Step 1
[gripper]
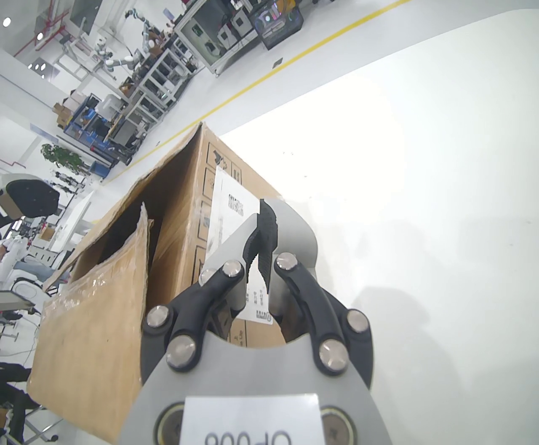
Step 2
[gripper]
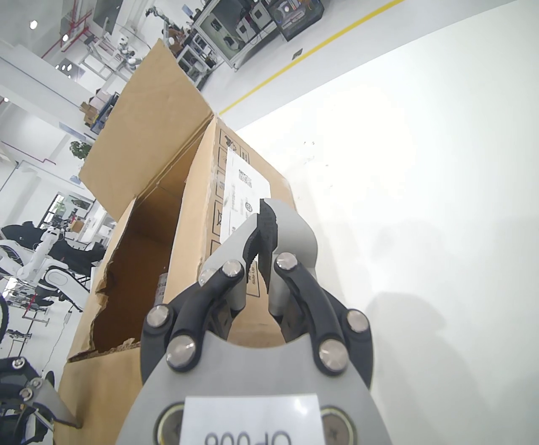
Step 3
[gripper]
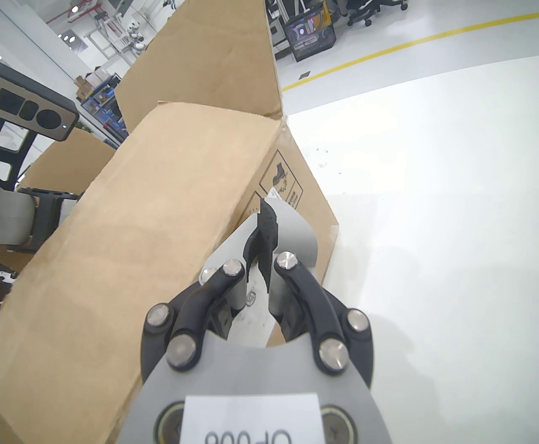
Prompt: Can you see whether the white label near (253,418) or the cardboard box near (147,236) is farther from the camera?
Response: the cardboard box

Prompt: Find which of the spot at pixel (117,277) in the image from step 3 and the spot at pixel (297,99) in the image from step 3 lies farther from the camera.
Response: the spot at pixel (297,99) in the image from step 3

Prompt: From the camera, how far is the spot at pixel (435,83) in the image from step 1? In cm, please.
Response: 23.2 cm

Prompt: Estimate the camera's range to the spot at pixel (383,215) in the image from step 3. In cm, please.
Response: 23.1 cm

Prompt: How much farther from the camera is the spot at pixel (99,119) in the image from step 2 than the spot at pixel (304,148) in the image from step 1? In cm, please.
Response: 403.7 cm

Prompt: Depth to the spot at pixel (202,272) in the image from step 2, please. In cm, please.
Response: 8.5 cm

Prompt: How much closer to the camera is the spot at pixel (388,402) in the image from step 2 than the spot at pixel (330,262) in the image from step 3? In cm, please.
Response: 8.8 cm

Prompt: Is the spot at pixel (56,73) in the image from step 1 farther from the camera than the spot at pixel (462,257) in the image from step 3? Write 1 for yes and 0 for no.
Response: 1

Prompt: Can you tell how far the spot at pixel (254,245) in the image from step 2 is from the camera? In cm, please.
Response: 11.1 cm

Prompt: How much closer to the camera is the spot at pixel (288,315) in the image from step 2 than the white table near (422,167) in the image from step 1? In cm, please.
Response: 12.0 cm

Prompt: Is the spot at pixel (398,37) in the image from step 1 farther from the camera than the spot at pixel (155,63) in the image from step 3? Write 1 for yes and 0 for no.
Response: 1

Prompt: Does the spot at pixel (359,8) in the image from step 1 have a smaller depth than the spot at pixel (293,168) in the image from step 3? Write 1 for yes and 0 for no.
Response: 0

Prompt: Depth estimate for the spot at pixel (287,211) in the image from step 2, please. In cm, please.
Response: 10.9 cm

